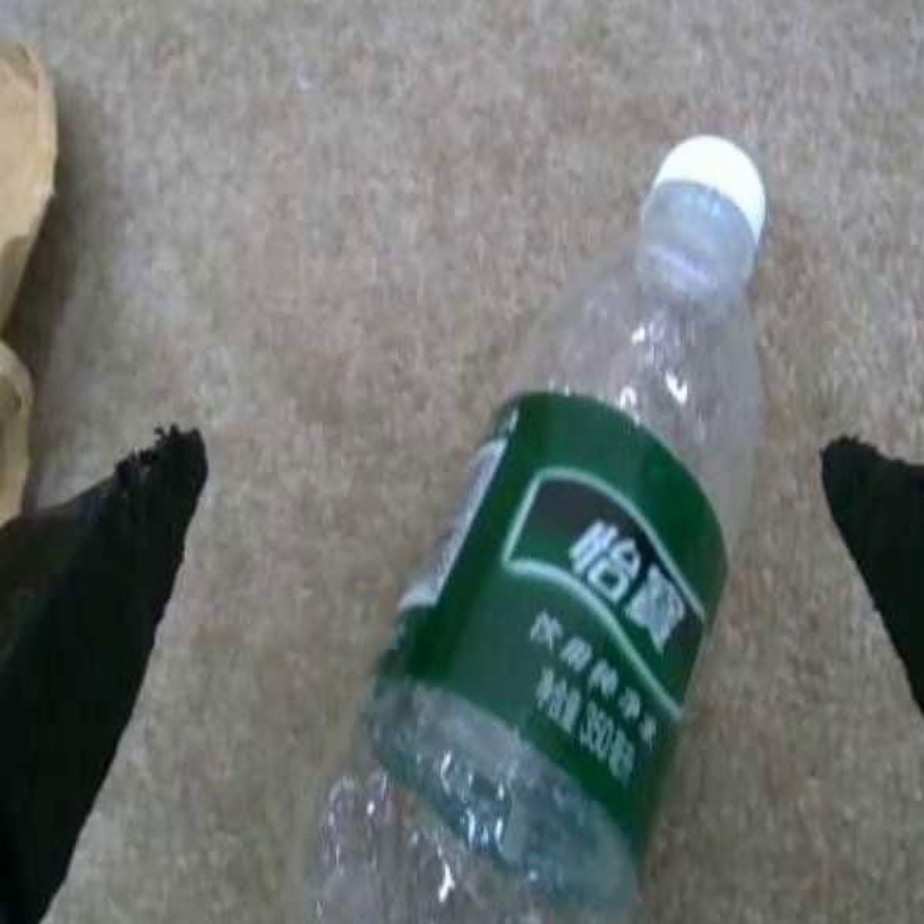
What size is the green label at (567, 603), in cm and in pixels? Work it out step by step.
True size: about 5.0 cm
Edge pixels: (443, 542), (692, 665)
Size in pixels = sqrt((692 - 443)^2 + (665 - 542)^2) = 278 px
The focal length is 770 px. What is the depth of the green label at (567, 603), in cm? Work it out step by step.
Depth = focal length * true size / size in pixels = 770 * 5.0 / 278 = 13.8 cm
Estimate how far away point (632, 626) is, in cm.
13.6
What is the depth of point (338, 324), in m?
0.255
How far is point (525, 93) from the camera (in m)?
0.283
